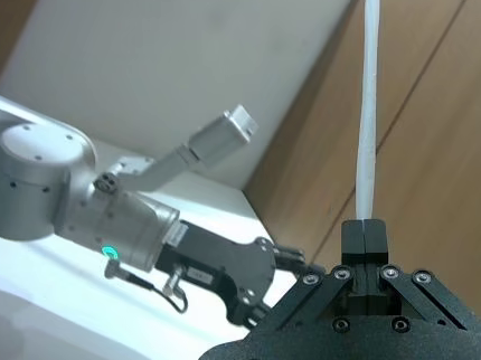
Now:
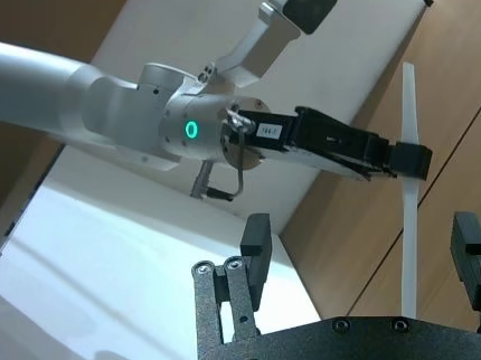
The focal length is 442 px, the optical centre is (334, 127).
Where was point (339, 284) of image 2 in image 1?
[304, 231]
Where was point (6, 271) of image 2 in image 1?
out of view
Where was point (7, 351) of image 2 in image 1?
out of view
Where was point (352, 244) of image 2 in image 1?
[315, 192]
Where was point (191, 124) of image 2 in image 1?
moved
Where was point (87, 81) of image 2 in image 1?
moved
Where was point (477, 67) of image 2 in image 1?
[429, 13]
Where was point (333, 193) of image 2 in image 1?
[295, 146]
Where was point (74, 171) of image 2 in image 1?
hidden
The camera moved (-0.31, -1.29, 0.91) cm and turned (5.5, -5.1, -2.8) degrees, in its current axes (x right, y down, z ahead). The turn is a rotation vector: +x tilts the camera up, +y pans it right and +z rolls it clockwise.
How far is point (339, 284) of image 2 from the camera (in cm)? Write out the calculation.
In image 1: (304, 231)
Lens distortion: small
Without the rotation = (304, 231) rotated by (-5.5, 5.1, 2.8) degrees = (337, 276)
Parallax in y = 276 - 284 = -8 px, too small to triangulate
Estimated depth ≈ 77.8 cm
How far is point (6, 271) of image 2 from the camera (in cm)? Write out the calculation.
In image 1: out of view, so can't triangulate
Estimated depth ≈ 47.6 cm
